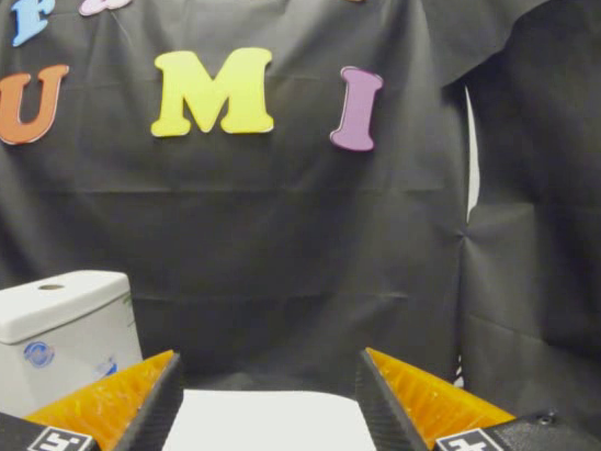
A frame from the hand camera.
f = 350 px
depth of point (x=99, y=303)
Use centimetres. approx. 50.4cm
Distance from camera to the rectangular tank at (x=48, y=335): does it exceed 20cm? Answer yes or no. yes
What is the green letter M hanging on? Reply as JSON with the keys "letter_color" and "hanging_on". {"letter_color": "yellow, not green", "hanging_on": "a black sheet"}
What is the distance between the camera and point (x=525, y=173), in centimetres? approx. 71.3cm
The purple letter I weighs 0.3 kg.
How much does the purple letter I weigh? The purple letter I weighs 0.3 kg.
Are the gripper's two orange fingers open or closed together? They are open, with a wide gap between them.
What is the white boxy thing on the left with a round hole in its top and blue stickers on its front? It looks like a toilet tank with its lid on.
